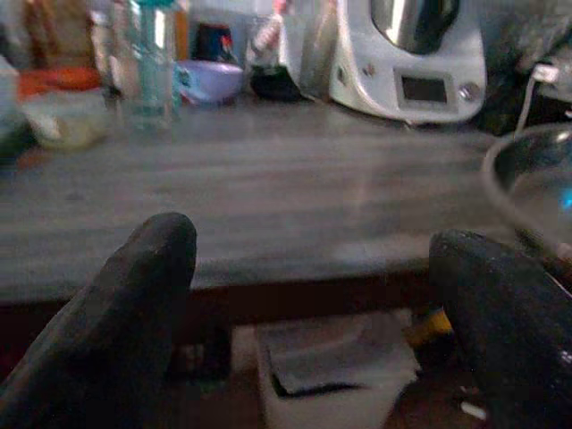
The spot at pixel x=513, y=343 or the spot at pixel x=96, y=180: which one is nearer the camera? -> the spot at pixel x=513, y=343
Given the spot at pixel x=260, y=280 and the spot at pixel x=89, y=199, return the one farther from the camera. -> the spot at pixel x=89, y=199
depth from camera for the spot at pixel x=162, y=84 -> 484mm
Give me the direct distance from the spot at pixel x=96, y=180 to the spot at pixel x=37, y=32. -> 456mm
